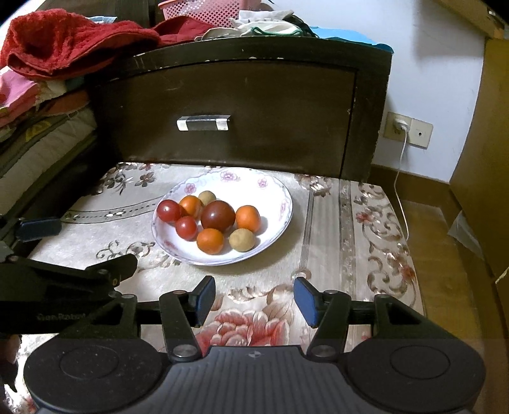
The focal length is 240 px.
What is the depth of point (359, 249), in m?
0.265
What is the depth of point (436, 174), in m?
0.649
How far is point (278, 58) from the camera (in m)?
0.254
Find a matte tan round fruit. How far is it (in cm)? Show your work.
Position in the image: (242, 239)
Edge pixels: (228, 240), (255, 240)
Apparent span = 255 - 228 = 27 px
True span ≈ 2.9 cm
Distance = focal length × true span / apparent span = 240 × 2.9 / 27 = 25.8 cm
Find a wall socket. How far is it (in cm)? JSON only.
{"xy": [419, 134], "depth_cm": 58.5}
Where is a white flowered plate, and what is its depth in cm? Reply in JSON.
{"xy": [239, 187], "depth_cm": 34.5}
